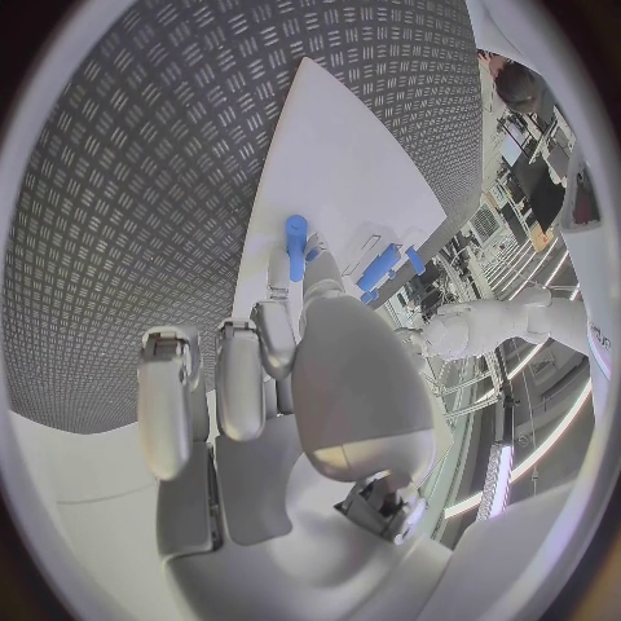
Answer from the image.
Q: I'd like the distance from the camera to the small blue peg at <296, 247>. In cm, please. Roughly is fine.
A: ~11 centimetres
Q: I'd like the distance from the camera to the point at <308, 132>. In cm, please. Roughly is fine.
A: ~7 centimetres
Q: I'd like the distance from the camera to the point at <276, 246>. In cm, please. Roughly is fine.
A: ~12 centimetres
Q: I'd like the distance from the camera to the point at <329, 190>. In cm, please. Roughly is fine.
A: ~11 centimetres
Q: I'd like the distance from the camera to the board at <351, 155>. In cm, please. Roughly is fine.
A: ~9 centimetres
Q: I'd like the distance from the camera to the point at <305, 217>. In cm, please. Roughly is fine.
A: ~12 centimetres
